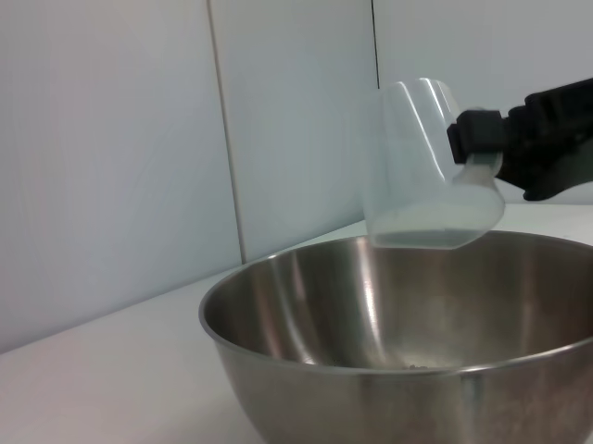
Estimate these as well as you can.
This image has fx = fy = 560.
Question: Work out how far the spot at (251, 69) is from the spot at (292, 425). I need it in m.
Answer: 0.590 meters.

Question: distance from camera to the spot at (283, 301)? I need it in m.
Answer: 0.381 meters.

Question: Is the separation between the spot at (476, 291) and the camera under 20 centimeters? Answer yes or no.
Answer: No.

